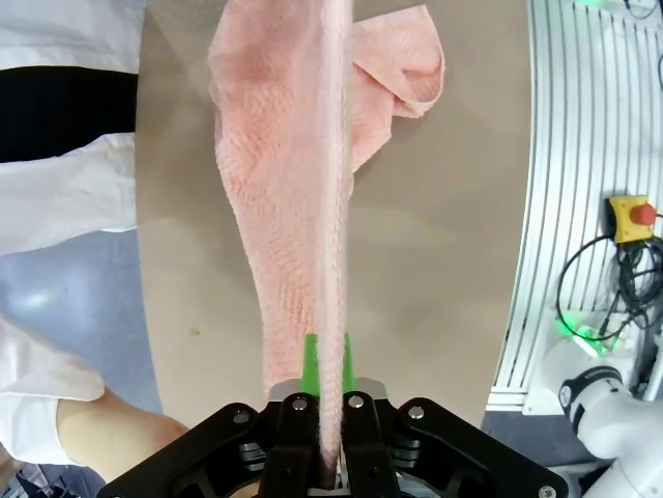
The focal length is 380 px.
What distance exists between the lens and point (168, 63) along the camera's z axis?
1.622ft

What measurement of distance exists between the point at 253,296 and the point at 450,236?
301mm

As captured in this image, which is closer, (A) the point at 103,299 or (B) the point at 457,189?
(B) the point at 457,189

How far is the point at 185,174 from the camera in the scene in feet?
1.75

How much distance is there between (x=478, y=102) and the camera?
441 mm

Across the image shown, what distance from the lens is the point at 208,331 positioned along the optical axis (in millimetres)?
590

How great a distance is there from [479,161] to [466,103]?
7.9cm

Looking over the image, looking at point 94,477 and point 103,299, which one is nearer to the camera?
point 103,299

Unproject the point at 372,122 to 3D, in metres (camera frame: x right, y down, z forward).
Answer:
(0.049, -0.155, 0.420)

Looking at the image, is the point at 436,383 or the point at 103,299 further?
the point at 103,299

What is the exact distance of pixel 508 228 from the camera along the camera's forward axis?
1.556ft

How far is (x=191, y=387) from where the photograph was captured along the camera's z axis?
0.63m

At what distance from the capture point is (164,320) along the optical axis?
60.1 cm

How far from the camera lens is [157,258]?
574 millimetres

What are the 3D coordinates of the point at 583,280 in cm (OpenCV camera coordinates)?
(48.1, 4.8, 59.9)

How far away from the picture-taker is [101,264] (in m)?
1.67

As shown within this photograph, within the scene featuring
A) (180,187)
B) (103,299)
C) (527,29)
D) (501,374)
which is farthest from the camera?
(103,299)

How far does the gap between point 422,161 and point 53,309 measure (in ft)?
7.55

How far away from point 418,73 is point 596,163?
38.9cm

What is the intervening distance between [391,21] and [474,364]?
0.51m

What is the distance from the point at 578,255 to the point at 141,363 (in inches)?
77.69

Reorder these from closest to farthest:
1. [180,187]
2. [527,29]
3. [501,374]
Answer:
[527,29] → [180,187] → [501,374]

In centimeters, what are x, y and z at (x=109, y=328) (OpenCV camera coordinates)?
(-119.4, 39.4, 176.1)
